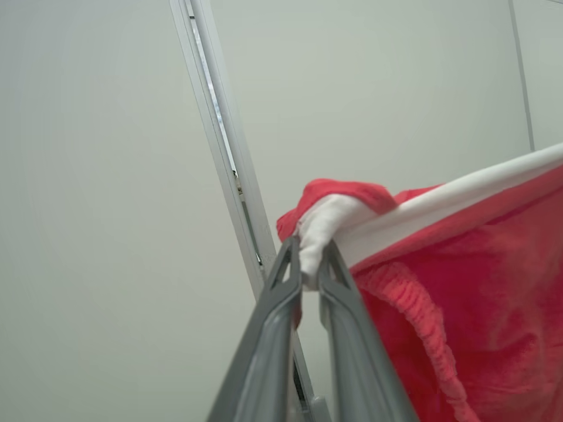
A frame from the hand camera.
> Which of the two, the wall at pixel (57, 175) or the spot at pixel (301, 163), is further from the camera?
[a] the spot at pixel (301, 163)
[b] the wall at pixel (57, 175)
[a] the spot at pixel (301, 163)
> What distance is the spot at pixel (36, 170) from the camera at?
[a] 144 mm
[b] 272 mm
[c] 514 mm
[c] 514 mm
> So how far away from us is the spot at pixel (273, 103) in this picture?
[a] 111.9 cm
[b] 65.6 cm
[b] 65.6 cm
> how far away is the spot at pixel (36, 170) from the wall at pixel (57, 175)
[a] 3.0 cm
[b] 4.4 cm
[a] 3.0 cm
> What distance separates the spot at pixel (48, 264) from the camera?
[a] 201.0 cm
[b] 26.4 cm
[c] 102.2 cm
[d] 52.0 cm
[d] 52.0 cm
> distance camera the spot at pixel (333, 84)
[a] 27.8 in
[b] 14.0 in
[a] 27.8 in
